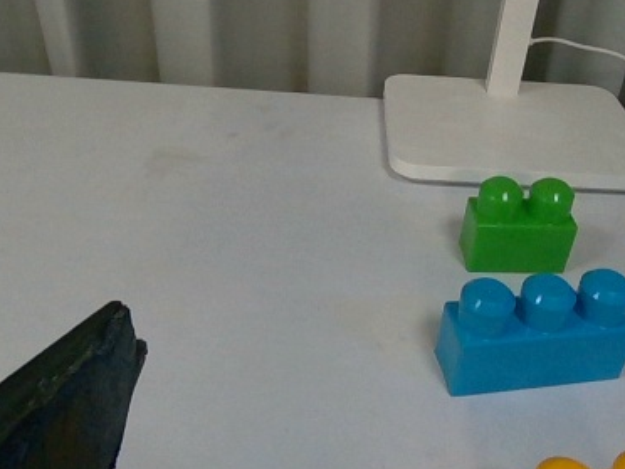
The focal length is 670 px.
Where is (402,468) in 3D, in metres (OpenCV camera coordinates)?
(0.041, 0.106, 0.309)

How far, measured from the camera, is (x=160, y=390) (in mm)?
345

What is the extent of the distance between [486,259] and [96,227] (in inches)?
10.12

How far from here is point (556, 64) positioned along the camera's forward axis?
648 millimetres

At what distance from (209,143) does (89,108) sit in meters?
0.12

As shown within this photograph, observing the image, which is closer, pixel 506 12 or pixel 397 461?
pixel 397 461

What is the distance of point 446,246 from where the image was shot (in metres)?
0.44

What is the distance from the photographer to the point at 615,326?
1.084 feet

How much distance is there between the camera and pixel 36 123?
57.1 centimetres

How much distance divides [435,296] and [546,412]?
0.10 meters

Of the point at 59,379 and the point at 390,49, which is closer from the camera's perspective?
the point at 59,379

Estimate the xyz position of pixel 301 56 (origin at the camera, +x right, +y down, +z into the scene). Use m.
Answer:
(-0.011, -0.187, 0.696)

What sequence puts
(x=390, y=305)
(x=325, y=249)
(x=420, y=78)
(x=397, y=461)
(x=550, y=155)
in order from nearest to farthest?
(x=397, y=461) < (x=390, y=305) < (x=325, y=249) < (x=550, y=155) < (x=420, y=78)

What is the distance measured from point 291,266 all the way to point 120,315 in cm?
33.2

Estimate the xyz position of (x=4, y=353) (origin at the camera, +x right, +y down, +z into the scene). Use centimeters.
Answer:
(-16.3, 6.3, 36.5)

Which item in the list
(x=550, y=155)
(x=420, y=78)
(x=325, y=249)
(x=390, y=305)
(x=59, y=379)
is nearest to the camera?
(x=59, y=379)

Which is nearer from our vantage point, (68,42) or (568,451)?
(568,451)

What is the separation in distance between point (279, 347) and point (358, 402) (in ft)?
0.18

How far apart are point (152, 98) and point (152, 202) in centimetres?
17.1

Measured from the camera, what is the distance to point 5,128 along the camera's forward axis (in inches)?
22.12

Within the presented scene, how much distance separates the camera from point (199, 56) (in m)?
0.67

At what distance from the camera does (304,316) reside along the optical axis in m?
0.39

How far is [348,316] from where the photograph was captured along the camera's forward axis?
0.39m
